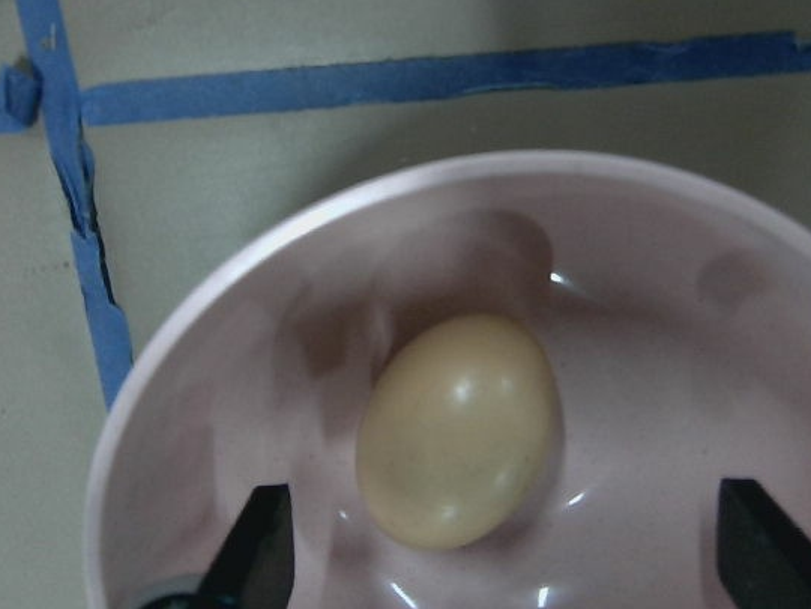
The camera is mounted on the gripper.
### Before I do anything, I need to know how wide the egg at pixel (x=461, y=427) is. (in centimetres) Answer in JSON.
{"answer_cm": 4.1}

